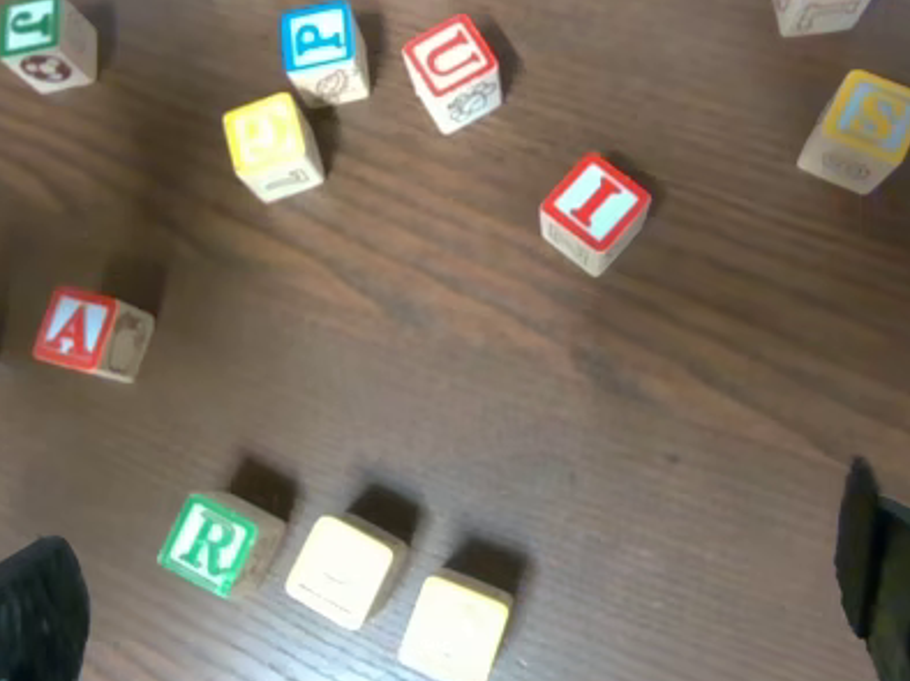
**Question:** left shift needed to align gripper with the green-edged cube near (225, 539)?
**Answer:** Yep.

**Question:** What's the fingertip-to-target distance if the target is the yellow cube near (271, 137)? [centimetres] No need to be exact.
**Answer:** Approx. 25 centimetres.

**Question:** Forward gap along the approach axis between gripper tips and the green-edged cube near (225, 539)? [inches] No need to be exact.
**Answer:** Approx. 5 inches.

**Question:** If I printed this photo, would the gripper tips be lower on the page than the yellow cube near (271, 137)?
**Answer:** Yep.

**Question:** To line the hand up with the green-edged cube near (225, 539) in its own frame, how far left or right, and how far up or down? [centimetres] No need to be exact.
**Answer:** Left 8 centimetres, then down 11 centimetres.

